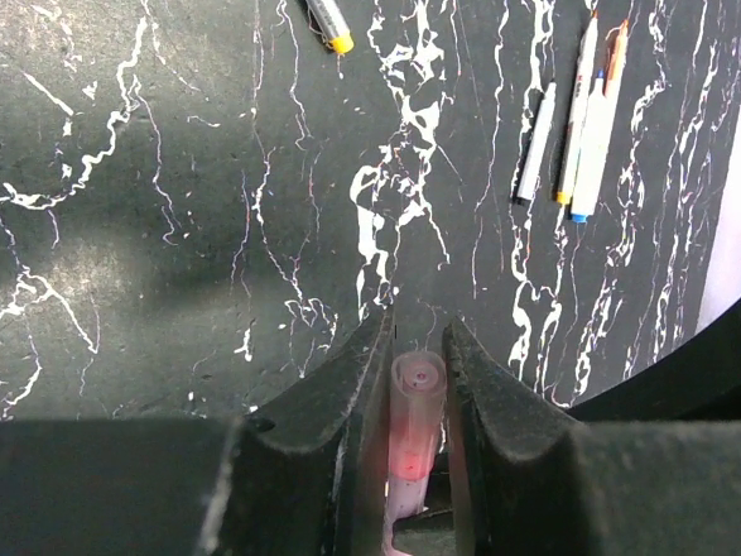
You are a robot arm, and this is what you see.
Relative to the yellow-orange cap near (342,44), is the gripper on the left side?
Nope.
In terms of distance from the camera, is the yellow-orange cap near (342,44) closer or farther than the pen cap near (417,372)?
Farther.
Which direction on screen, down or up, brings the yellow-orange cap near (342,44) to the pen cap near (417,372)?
Down.
